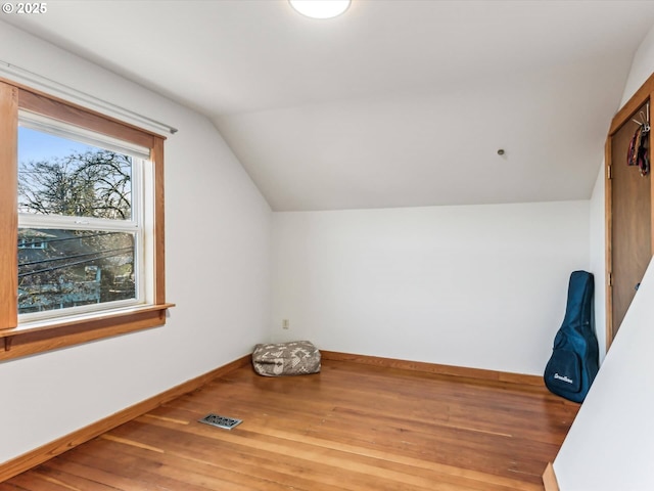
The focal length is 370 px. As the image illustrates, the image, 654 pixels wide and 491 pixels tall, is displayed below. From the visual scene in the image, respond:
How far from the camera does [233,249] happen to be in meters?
3.57

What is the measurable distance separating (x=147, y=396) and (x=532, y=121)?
3.39 m

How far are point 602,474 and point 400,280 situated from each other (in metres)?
2.42

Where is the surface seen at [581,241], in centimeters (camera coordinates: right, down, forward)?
(214, -3, 312)

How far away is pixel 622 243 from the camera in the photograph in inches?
95.3

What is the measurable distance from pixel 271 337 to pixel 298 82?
2767mm

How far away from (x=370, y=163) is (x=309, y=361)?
1923 millimetres

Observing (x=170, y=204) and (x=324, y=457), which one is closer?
(x=324, y=457)

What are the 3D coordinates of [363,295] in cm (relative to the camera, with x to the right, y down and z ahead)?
(38, 51, 383)

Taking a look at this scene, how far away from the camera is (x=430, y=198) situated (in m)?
3.51

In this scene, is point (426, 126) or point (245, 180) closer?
point (426, 126)

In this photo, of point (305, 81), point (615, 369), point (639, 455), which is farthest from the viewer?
point (305, 81)

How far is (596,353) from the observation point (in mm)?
2822

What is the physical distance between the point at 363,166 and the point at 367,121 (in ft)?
1.63

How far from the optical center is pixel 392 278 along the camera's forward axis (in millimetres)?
3719

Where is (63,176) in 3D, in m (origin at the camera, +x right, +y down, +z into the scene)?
(-1.61, -0.42, 2.27)

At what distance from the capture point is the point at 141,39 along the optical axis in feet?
6.59

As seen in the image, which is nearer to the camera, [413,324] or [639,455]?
[639,455]

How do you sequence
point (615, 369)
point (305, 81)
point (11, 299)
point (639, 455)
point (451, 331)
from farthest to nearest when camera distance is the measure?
point (451, 331) → point (305, 81) → point (11, 299) → point (615, 369) → point (639, 455)

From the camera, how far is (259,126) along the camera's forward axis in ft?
10.5

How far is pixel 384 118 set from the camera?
9.41 feet

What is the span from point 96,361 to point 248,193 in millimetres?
2062

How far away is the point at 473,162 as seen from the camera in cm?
306
